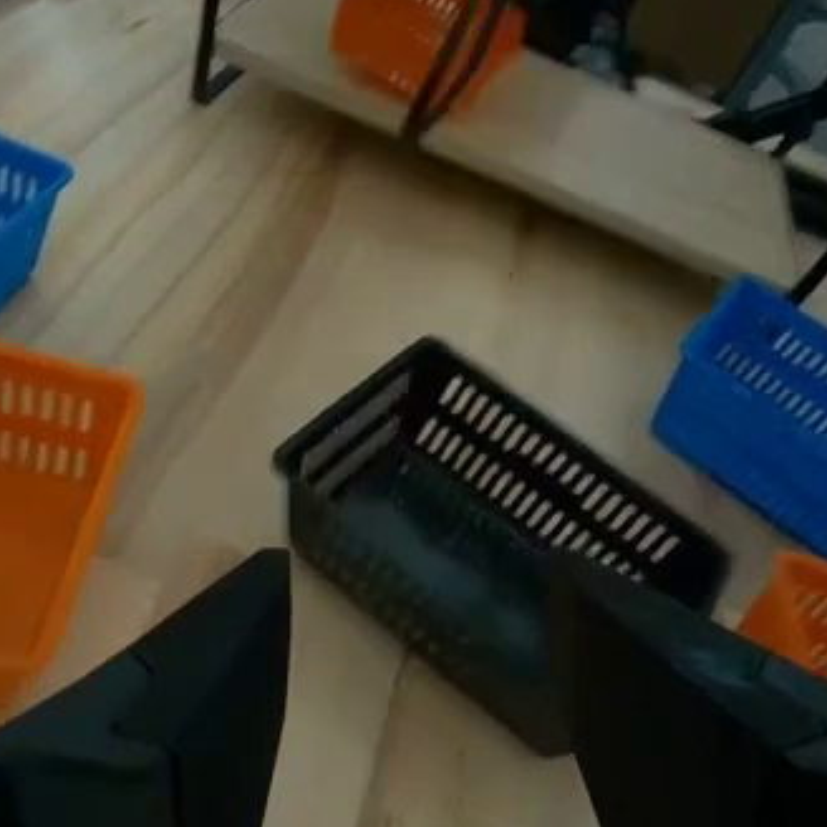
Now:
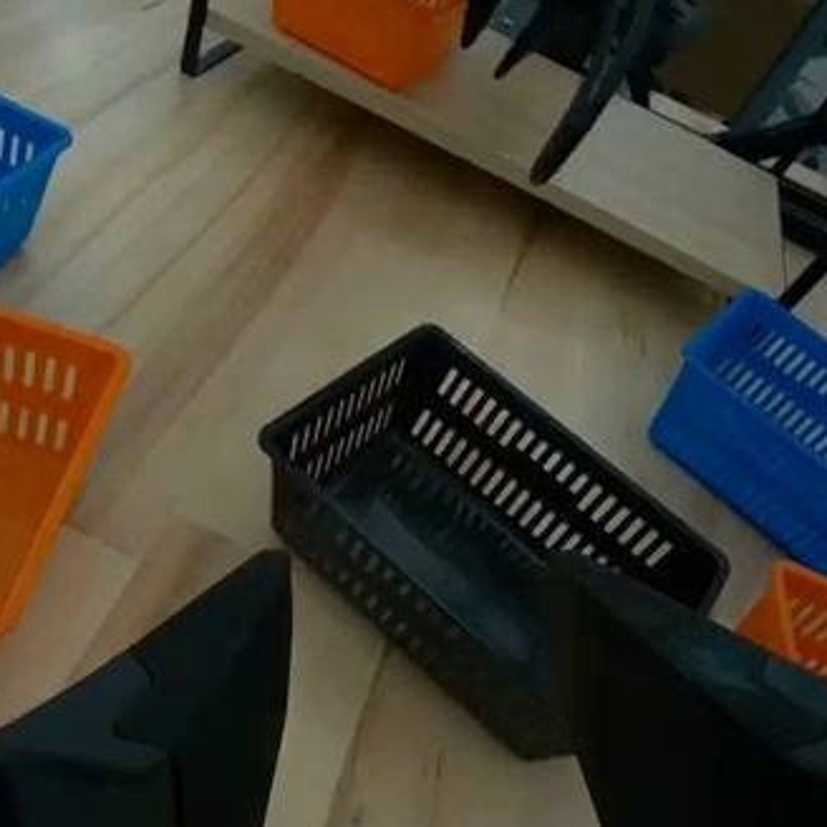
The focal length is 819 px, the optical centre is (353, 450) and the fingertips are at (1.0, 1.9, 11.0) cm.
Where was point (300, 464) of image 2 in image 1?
[312, 480]
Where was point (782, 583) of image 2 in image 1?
[787, 571]
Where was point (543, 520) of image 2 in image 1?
[550, 520]
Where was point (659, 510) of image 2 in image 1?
[662, 506]
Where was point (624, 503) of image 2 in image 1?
[630, 499]
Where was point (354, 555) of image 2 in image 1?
[370, 567]
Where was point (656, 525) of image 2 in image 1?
[663, 520]
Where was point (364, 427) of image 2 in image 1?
[372, 440]
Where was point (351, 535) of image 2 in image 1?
[366, 547]
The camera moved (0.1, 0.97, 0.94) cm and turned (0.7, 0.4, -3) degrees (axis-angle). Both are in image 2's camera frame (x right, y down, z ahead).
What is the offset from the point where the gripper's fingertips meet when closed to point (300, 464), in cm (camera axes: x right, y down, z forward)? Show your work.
Match in image 1: (312, 480)
Lens distortion: small
Corrected for the turn = (312, 480) rotated by (-0.7, -0.4, 3) degrees = (304, 488)
Disparity in y = 488 - 464 = 24 px
Pixels from centre = 488 - 450 = 38 px
Depth = (focal length * move down - pixels from centre * move ahead) / disparity = (819 * 0.97 - 38 * 0.94) / 24 = (794.43 - 35.72) / 24 = 758.71 / 24 = 31.6 cm
Right of the camera = (x - centre x) * depth / focal length = (300 - 353) * 31.6 / 819 = -2.0 cm
Down from the camera = (y - centre y) * depth / focal length = (464 - 450) * 31.6 / 819 = 0.5 cm
From the fingertips = (right, down, depth) - fingertips = (-2.0, 0.5, 31.6) - (1.0, 1.9, 11.0) = (-3.0, -1.4, 20.6) cm
Between the fingers? no
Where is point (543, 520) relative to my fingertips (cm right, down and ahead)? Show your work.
Match in image 1: (550, 520)
Lens distortion: small
Corrected for the turn = (550, 520) rotated by (-0.7, -0.4, 3) degrees = (540, 540)
Disparity in y = 540 - 520 = 20 px
Pixels from centre = 540 - 450 = 90 px
Depth = (focal length * move down - pixels from centre * move ahead) / disparity = (819 * 0.97 - 90 * 0.94) / 20 = (794.43 - 84.6) / 20 = 709.83 / 20 = 35.5 cm
Right of the camera = (x - centre x) * depth / focal length = (543 - 353) * 35.5 / 819 = 8.2 cm
Down from the camera = (y - centre y) * depth / focal length = (520 - 450) * 35.5 / 819 = 3.0 cm
From the fingertips = (right, down, depth) - fingertips = (8.2, 3.0, 35.5) - (1.0, 1.9, 11.0) = (7.2, 1.1, 24.5) cm
Between the fingers? no
